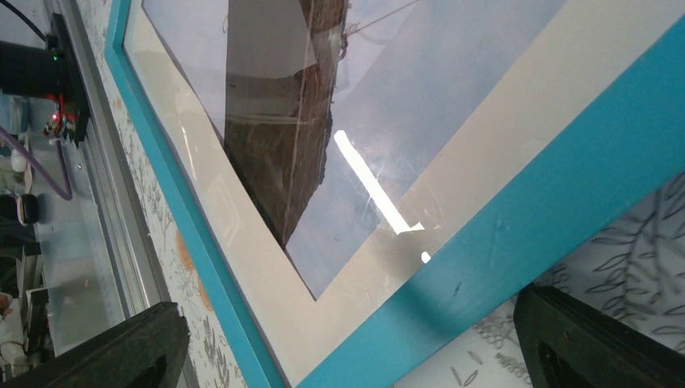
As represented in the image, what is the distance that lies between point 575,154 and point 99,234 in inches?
17.20

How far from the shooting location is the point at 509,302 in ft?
0.334

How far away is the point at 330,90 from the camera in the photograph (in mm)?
144

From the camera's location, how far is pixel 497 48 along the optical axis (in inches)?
3.88

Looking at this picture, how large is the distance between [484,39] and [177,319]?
0.117 m

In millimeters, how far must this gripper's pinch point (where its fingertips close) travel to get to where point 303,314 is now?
75

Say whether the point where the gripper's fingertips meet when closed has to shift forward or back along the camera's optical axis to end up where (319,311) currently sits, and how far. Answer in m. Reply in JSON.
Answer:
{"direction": "forward", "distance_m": 0.061}

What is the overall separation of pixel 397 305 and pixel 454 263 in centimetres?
2.7

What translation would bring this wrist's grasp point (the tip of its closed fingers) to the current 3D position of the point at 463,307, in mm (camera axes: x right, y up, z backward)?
(33, 2, -6)

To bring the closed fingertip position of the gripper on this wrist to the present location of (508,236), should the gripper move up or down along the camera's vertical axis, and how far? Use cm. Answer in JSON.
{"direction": "up", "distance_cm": 2.3}

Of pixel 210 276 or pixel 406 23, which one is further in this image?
pixel 210 276

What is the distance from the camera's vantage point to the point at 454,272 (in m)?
0.103

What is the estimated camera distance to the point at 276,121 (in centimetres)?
17.0

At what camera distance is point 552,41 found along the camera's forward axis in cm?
8.9

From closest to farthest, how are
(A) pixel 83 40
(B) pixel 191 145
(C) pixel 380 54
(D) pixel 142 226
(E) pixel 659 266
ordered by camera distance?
(E) pixel 659 266 → (C) pixel 380 54 → (B) pixel 191 145 → (D) pixel 142 226 → (A) pixel 83 40

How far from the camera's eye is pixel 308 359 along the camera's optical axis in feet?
0.535

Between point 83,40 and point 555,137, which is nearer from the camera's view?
point 555,137

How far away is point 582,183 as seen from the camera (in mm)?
80

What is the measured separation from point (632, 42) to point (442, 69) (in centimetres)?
4.7

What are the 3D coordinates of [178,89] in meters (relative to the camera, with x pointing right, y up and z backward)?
(-0.118, 0.077, -0.245)

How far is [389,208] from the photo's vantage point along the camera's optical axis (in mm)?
127

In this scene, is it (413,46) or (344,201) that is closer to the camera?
(413,46)

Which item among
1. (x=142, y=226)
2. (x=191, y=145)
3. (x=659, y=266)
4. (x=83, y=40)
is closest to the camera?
(x=659, y=266)

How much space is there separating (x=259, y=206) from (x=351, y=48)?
0.093 m

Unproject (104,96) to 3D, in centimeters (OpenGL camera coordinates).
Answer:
(-26.7, 11.2, -38.2)

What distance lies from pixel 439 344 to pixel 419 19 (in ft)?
0.344

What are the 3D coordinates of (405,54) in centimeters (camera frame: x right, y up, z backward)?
(2.1, 4.9, -11.9)
